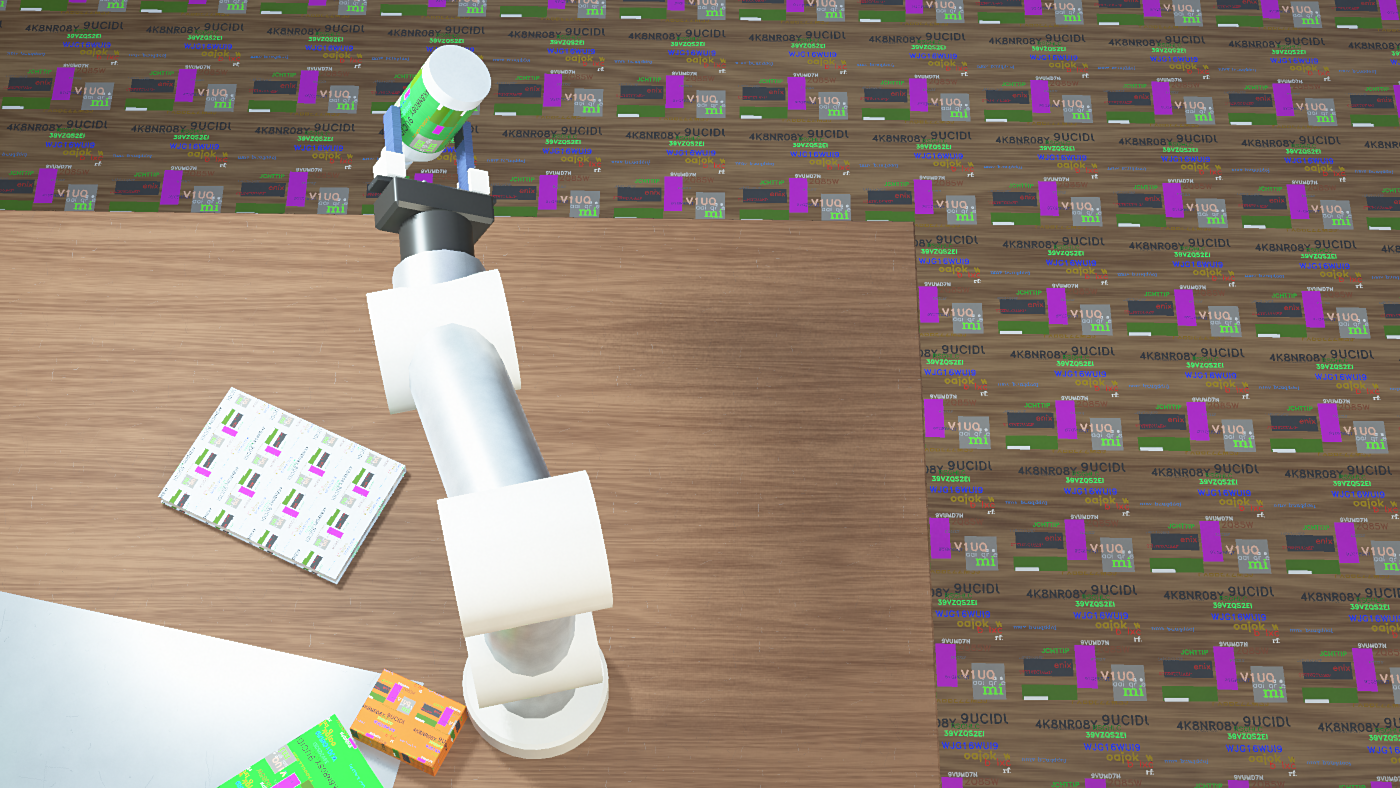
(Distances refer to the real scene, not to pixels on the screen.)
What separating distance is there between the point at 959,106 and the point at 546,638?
202.8 cm

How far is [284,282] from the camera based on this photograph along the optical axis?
246.8 cm

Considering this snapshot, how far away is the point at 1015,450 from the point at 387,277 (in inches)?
50.49

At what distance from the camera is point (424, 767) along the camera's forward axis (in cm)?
219.0

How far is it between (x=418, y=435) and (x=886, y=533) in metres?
0.50

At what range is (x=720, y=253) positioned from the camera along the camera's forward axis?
2.49m

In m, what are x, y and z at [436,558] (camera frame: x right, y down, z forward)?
(-0.269, 0.168, 2.313)

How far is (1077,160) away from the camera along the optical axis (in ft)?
12.11

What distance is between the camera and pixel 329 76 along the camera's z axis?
12.308 ft

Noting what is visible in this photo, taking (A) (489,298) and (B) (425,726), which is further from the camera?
(B) (425,726)

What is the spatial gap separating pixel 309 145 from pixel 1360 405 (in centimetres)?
171.6

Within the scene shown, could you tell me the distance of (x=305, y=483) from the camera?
2.34m

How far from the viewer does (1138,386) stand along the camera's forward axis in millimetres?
3492

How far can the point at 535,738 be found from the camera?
2186mm

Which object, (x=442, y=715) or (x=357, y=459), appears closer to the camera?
(x=442, y=715)

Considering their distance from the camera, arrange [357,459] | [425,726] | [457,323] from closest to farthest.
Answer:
[457,323] → [425,726] → [357,459]

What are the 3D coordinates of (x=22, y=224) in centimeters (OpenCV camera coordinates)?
(-74.8, -18.7, 249.9)
